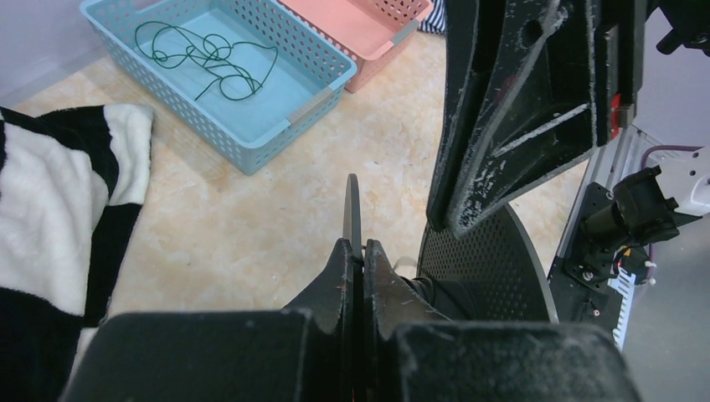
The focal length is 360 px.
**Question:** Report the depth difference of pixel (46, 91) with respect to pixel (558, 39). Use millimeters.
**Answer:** 325

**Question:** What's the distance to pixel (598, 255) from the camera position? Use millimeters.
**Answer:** 550

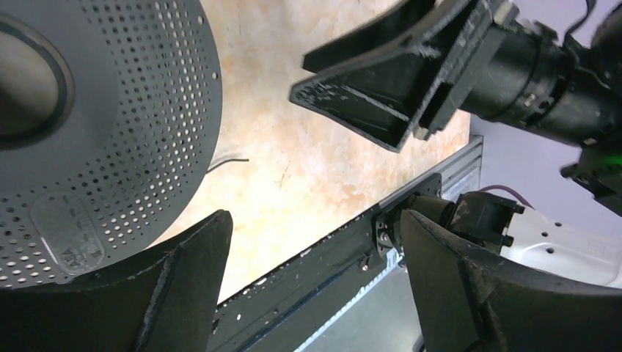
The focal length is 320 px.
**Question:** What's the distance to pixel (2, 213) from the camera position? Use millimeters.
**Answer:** 132

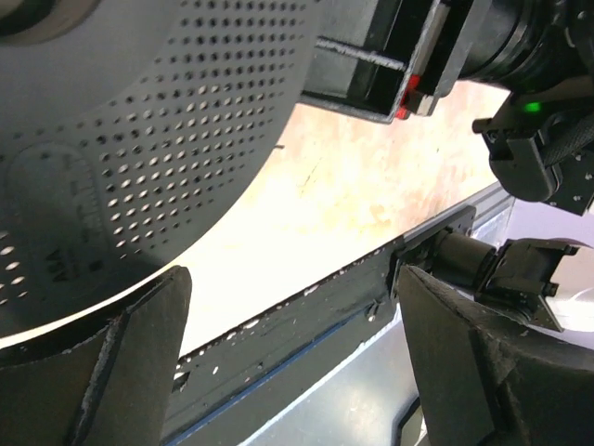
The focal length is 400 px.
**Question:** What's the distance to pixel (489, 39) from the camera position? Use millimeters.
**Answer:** 183

